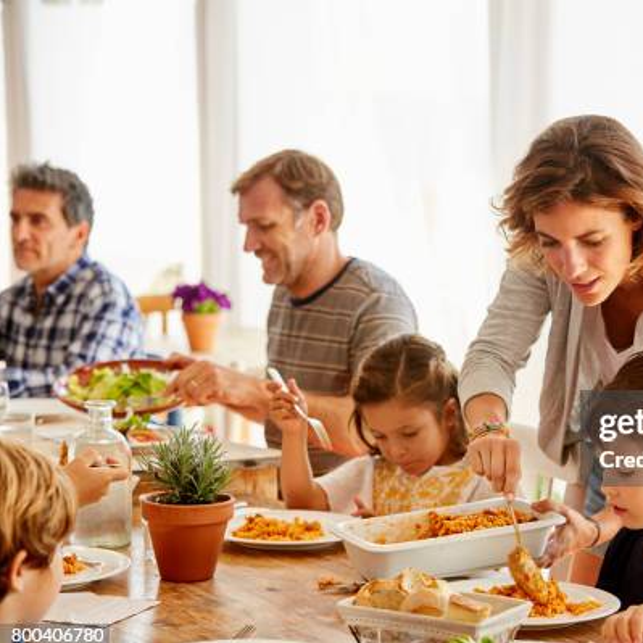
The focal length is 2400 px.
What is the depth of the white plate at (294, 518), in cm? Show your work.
Endpoints: (226, 530), (339, 537)
Real size ≈ 14.7 cm
Apparent size = sqrt((339 - 226)^2 + (537 - 530)^2) = 113 px
Distance from the camera = focal length * real size / apparent size = 2400 * 14.7 / 113 = 312.2 cm
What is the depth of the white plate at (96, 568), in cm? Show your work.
Endpoints: (64, 557), (128, 557)
Real size ≈ 7.8 cm
Apparent size = 128 - 64 = 64 px
Distance from the camera = focal length * real size / apparent size = 2400 * 7.8 / 64 = 292.5 cm
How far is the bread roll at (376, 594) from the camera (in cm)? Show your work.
Endpoints: (356, 592), (406, 597)
Real size ≈ 5.2 cm
Apparent size = sqrt((406 - 356)^2 + (597 - 592)^2) = 50 px
Distance from the camera = focal length * real size / apparent size = 2400 * 5.2 / 50 = 249.6 cm
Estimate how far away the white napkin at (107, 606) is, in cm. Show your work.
Endpoints: (56, 599), (157, 605)
Real size ≈ 11.5 cm
Apparent size = sqrt((157 - 56)^2 + (605 - 599)^2) = 101 px
Distance from the camera = focal length * real size / apparent size = 2400 * 11.5 / 101 = 273.3 cm
